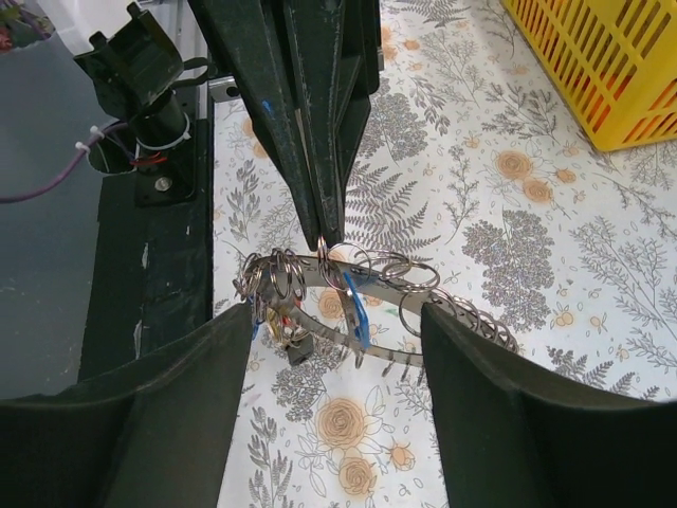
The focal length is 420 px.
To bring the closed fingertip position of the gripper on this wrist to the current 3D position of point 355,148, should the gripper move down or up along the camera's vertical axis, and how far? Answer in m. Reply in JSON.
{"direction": "up", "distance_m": 0.065}

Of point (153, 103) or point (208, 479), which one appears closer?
point (208, 479)

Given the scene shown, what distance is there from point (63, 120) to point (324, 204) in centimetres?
56.3

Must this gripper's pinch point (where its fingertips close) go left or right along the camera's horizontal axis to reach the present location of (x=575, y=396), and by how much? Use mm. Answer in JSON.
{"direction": "right", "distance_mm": 41}

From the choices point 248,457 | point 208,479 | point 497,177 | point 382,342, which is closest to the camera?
point 208,479

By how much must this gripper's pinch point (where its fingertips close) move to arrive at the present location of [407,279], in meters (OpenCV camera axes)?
(0.067, 0.001, 0.248)

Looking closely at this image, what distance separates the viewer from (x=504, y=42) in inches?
21.78

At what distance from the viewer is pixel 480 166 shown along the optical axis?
459 millimetres

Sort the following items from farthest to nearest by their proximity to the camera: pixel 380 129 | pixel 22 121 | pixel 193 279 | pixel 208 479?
pixel 22 121 > pixel 380 129 > pixel 193 279 > pixel 208 479

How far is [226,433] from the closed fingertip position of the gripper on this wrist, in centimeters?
5.4

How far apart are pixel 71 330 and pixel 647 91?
578 millimetres

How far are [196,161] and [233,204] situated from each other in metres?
0.080

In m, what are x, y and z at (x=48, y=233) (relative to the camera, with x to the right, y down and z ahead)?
(-0.324, -0.028, 0.459)

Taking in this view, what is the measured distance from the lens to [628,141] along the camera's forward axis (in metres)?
0.431

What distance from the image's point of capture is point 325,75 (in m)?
0.133

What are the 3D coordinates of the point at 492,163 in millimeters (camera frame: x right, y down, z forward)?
(171, -106, 460)

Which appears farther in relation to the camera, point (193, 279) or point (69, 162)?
point (69, 162)

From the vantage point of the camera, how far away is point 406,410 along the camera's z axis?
1.137 ft

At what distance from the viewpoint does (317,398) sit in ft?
1.168

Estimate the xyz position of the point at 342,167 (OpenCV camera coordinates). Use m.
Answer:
(0.001, -0.036, 0.167)

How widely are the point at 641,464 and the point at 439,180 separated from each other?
1.410 feet

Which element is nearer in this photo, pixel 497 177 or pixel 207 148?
pixel 497 177

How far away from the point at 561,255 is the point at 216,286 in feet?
1.115

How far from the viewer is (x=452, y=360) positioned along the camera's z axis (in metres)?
0.108

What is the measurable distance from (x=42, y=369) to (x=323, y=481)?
0.281 meters

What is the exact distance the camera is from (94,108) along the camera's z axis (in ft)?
1.809

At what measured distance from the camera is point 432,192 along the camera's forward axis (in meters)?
0.448
